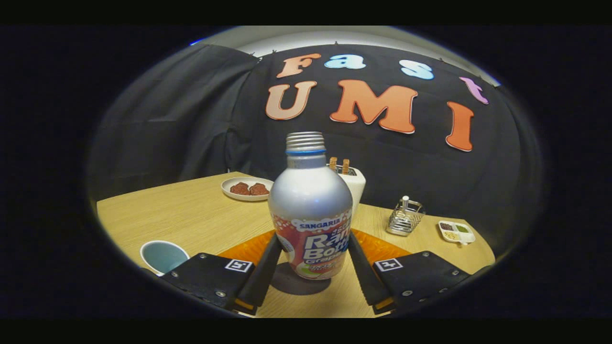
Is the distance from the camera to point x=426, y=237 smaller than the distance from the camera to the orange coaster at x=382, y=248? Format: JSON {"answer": false}
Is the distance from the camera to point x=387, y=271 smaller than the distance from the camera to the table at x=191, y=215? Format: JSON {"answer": true}
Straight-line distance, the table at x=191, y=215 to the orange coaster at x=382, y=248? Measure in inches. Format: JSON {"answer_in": 17.5}
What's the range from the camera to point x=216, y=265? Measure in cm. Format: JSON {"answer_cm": 6.5}
